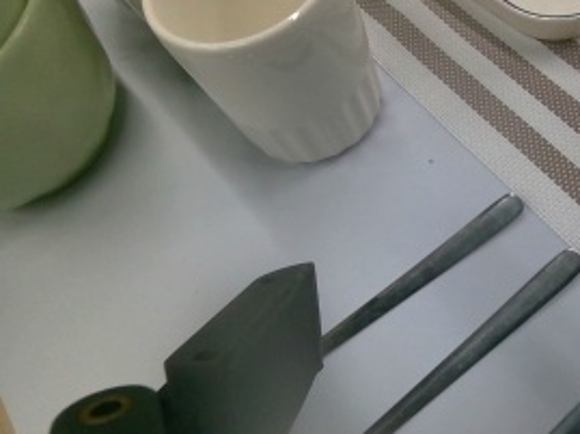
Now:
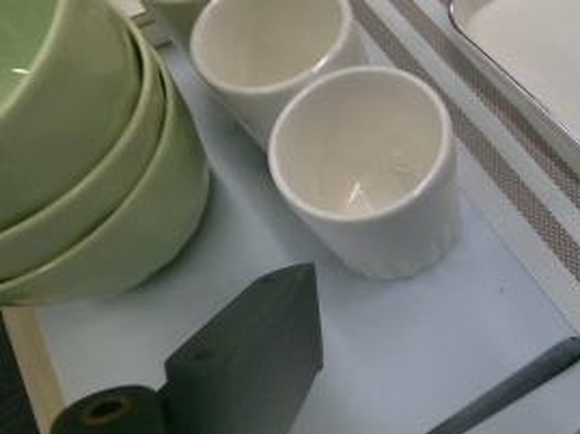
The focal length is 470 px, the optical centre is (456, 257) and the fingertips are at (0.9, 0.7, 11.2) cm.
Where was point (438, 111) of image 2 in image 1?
out of view
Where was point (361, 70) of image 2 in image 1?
out of view
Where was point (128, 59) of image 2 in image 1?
out of view
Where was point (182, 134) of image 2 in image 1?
[60, 11]
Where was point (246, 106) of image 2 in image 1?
out of view
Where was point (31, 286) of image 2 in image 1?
out of view
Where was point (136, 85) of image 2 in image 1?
out of view
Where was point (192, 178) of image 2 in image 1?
[88, 73]
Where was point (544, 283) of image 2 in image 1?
[476, 150]
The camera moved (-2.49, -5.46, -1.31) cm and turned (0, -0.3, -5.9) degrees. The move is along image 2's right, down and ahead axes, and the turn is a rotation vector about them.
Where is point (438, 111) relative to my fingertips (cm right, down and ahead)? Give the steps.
In image 1: out of view, so can't triangulate
Estimated depth ≈ 15.9 cm
Right of the camera = (x − centre x) × depth ÷ focal length = (438 − 456) × 15.9 ÷ 470 = -0.6 cm
Down from the camera = (y − centre y) × depth ÷ focal length = (111 − 257) × 15.9 ÷ 470 = -4.9 cm
From the fingertips = (right, down, depth) − fingertips = (-0.6, -4.9, 15.9) − (0.9, 0.7, 11.2) = (-1.5, -5.6, 4.7) cm
If I closed now, would that point be between the fingertips? no
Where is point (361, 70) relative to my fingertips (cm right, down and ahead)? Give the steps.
In image 1: out of view, so can't triangulate
Estimated depth ≈ 16.8 cm
Right of the camera = (x − centre x) × depth ÷ focal length = (361 − 456) × 16.8 ÷ 470 = -3.4 cm
Down from the camera = (y − centre y) × depth ÷ focal length = (70 − 257) × 16.8 ÷ 470 = -6.7 cm
From the fingertips = (right, down, depth) − fingertips = (-3.4, -6.7, 16.8) − (0.9, 0.7, 11.2) = (-4.3, -7.4, 5.6) cm
If I closed now, would that point be between the fingertips? no
